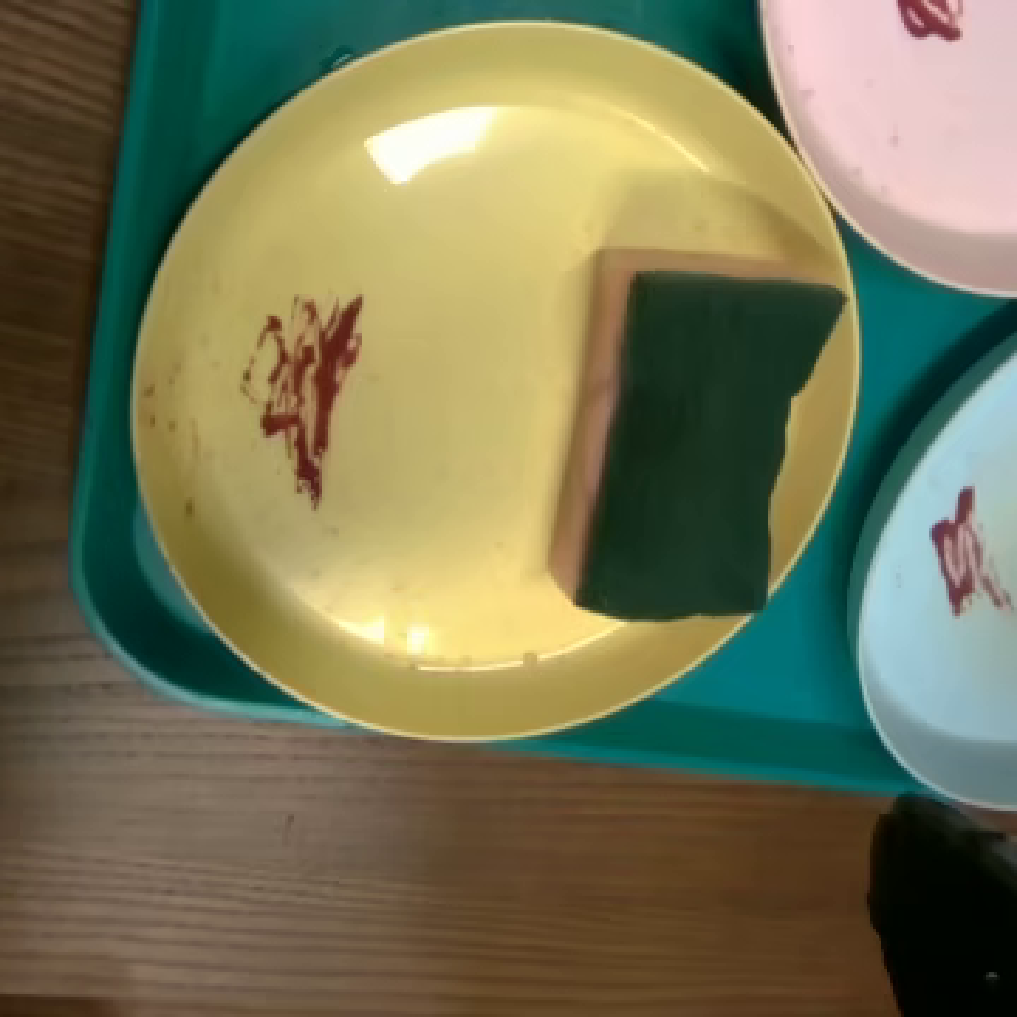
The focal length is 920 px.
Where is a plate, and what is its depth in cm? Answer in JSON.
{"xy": [507, 145], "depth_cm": 22.4}
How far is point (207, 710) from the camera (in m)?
0.274
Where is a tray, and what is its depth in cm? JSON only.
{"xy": [758, 718], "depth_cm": 30.6}
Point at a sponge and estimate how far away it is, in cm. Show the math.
Position in the image: (716, 326)
Edge pixels: (578, 422), (784, 456)
Size in pixels = √((784 - 578)² + (456 - 422)²) = 209 px
Physical size ≈ 5.3 cm
Depth = focal length × physical size / size in pixels = 920 × 5.3 / 209 = 23.3 cm
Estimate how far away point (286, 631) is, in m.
0.257
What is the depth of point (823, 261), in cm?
22.9
